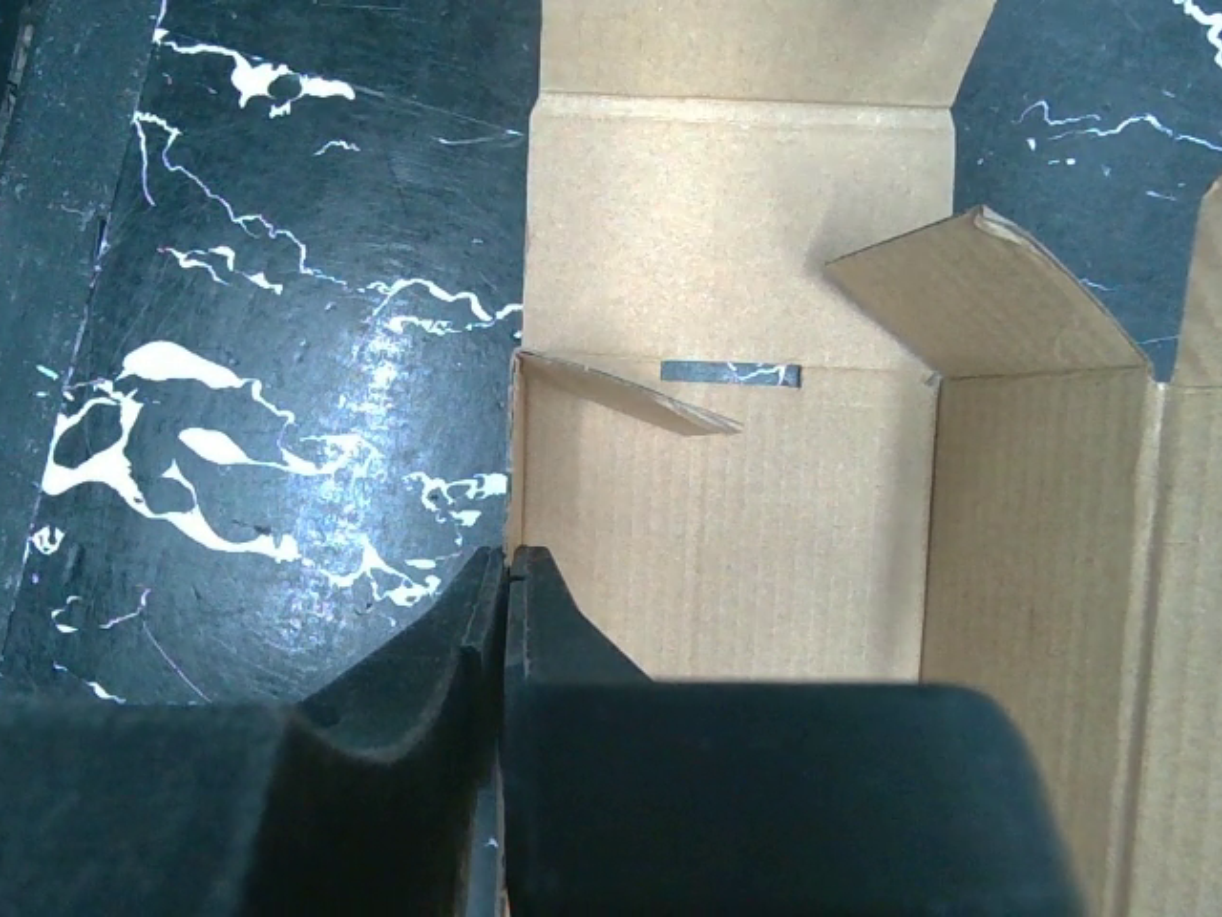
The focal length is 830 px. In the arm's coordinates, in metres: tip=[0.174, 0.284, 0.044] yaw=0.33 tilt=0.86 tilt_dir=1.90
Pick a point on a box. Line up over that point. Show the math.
Box: pixel (1045, 530)
Going straight down, the gripper lands at: (511, 547)
Error right in the image ≈ 0.087 m
Error up in the image ≈ 0.006 m
Image right, in the arm's axes = (cos(yaw), sin(yaw)) = (cos(0.33), sin(0.33)) = (0.946, 0.324)
Image up, in the arm's axes = (-sin(yaw), cos(yaw)) = (-0.324, 0.946)
Move = error right * image right + error up * image up = 0.087 * (0.946, 0.324) + 0.006 * (-0.324, 0.946) = (0.080, 0.034) m
Target = tip + move = (0.174, 0.284) + (0.080, 0.034) = (0.254, 0.318) m
Distance to move = sqrt(0.080^2 + 0.034^2) = 0.087 m
Lined up already (within 0.02 m)? 0.087 >= 0.02, so no
